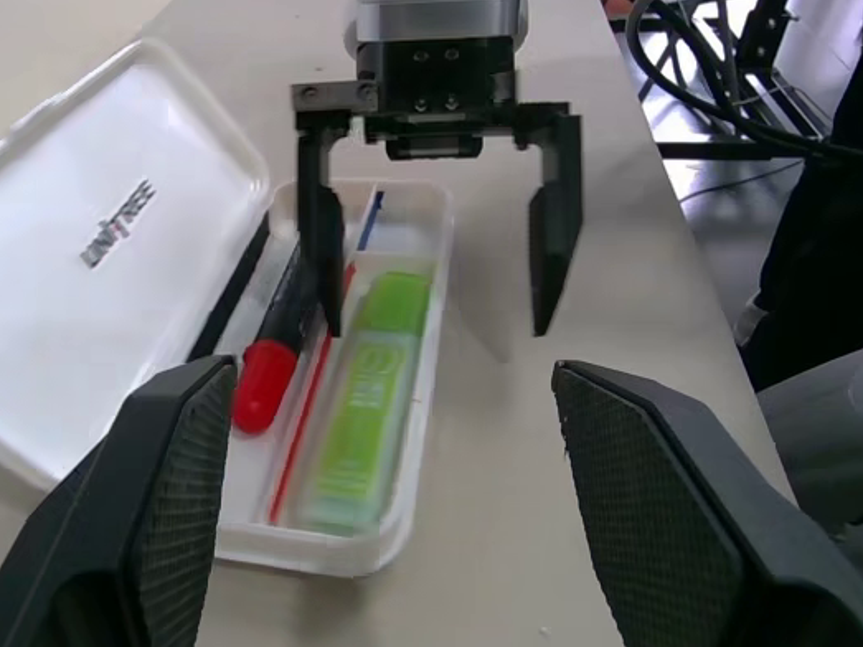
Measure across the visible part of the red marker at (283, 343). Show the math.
True size: about 1.7 cm
Edges: (258, 334), (301, 351)
Apparent size = sqrt((301 - 258)^2 + (351 - 334)^2) = 46 px
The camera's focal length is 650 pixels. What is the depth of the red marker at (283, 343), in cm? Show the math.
Distance = focal length * true size / apparent size = 650 * 1.7 / 46 = 24.0 cm
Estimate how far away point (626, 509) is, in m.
0.08
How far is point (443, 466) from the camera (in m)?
0.21
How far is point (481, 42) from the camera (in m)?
0.20
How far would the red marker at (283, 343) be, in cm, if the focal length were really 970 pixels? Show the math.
Distance = focal length * true size / apparent size = 970 * 1.7 / 46 = 35.8 cm
